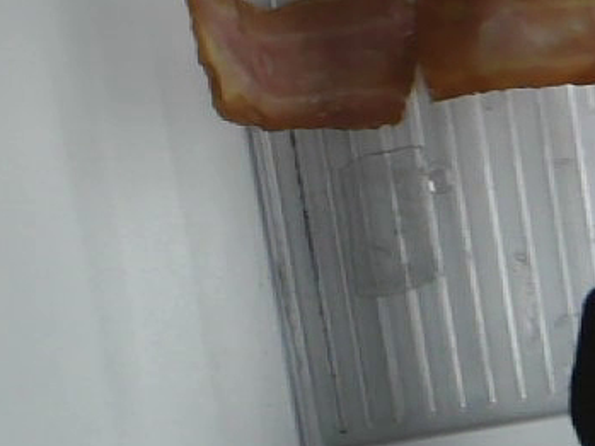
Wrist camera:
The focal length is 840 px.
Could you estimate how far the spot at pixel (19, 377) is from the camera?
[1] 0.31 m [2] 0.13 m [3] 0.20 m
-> 1
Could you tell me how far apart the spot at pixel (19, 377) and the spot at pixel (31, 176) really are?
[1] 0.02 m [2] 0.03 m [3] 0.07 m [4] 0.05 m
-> 3
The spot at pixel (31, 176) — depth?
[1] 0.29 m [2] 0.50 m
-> 1
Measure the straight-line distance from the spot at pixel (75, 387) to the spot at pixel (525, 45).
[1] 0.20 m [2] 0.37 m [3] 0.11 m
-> 1
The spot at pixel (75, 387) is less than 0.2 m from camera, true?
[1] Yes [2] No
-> 2
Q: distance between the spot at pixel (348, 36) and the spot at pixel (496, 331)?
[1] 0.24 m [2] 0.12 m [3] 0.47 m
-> 2
